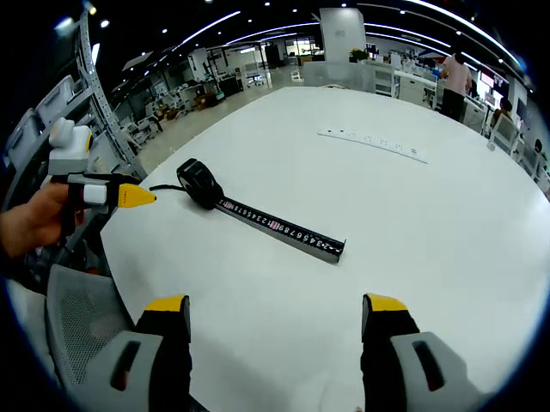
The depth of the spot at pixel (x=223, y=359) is 156 millimeters.
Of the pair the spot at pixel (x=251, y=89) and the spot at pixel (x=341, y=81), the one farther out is the spot at pixel (x=251, y=89).
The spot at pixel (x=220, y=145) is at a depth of 489 millimeters.
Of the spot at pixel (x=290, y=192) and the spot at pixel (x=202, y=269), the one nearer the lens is the spot at pixel (x=202, y=269).
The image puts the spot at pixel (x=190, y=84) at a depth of 3702 millimeters.
